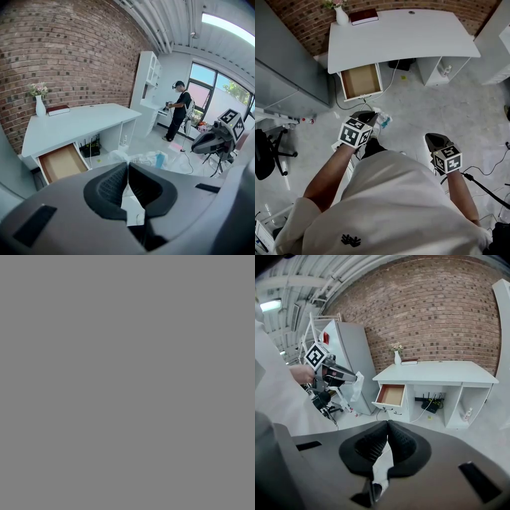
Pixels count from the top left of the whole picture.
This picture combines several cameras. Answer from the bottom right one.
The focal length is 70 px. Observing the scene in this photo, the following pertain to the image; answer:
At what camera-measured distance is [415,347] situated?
106.0 centimetres

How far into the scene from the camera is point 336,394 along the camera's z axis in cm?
212.6

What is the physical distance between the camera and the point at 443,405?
1.120 m

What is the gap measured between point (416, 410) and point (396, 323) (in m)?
1.502

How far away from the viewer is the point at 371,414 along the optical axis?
4.745 feet

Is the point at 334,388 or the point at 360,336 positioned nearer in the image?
the point at 360,336

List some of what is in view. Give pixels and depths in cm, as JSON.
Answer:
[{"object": "drawer", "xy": [392, 395], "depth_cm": 93.9}]

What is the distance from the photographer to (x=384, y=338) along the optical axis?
3.965ft

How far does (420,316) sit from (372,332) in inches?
33.59

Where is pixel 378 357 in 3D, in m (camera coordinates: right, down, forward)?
(-0.085, -0.493, 1.436)

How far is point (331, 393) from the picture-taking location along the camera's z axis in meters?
1.969

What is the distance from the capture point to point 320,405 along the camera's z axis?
4.231 feet

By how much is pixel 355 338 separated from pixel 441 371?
4.131ft

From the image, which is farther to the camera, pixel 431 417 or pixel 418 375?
pixel 431 417

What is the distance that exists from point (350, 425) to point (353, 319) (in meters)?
2.143

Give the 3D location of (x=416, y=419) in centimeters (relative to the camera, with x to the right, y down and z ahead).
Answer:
(55.0, 59.8, 109.2)

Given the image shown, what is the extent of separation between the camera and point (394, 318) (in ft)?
3.211

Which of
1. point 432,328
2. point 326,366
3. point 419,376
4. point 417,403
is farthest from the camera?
point 417,403
